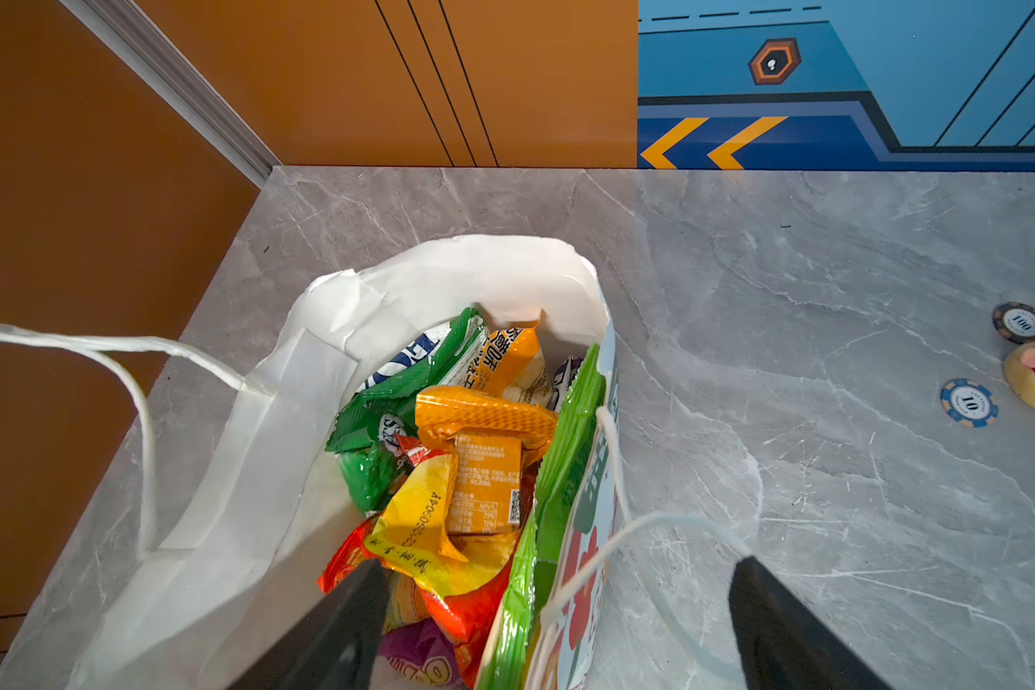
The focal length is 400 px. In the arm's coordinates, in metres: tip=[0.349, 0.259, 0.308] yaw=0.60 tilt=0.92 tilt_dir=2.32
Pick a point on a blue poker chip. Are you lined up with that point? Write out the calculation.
Blue poker chip: at (968, 401)
Where the gripper would land if lowered vertically: (591, 566)
Offset right in the picture ~ 0.312 m
Offset up in the picture ~ 0.114 m
Picture right, in the arm's axes = (cos(yaw), sin(yaw)) = (cos(0.60), sin(0.60)) = (0.825, 0.565)
Picture up, in the arm's axes = (-sin(yaw), cos(yaw)) = (-0.565, 0.825)
Move = offset right * picture right + offset up * picture up = 0.312 * (0.825, 0.565) + 0.114 * (-0.565, 0.825) = (0.193, 0.270) m
New position = tip + move = (0.349, 0.259) + (0.193, 0.270) = (0.542, 0.529) m
Distance to move = sqrt(0.193**2 + 0.270**2) = 0.332 m
Lined up (within 0.02 m)? 0.332 >= 0.02, so no
